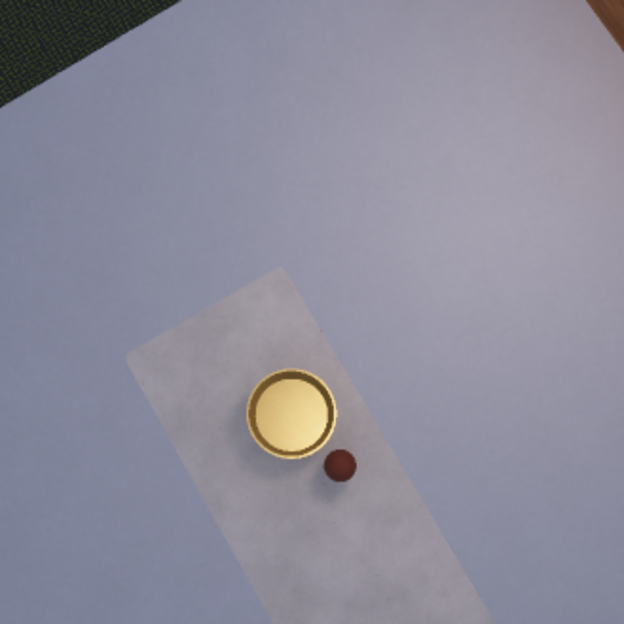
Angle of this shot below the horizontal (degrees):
80°
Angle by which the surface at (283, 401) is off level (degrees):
0°
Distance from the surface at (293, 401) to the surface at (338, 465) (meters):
0.10 m
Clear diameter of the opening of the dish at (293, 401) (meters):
0.10 m
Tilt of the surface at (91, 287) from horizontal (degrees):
0°
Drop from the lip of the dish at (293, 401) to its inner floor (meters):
0.03 m
